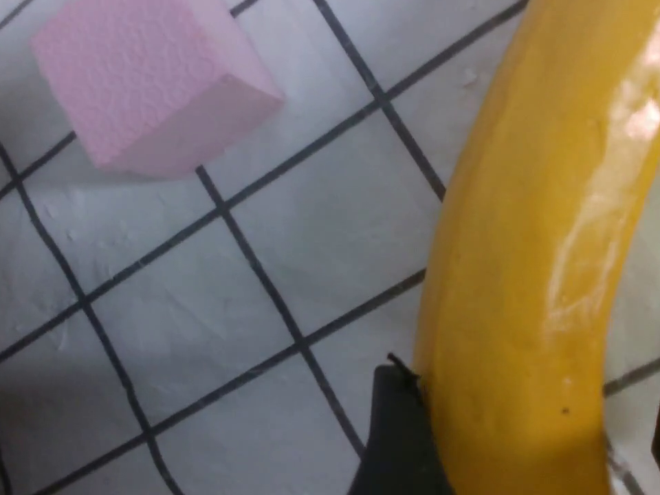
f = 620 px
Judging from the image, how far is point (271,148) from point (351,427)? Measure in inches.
3.1
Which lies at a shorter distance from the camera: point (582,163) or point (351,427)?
point (582,163)
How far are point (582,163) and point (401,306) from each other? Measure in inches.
2.8
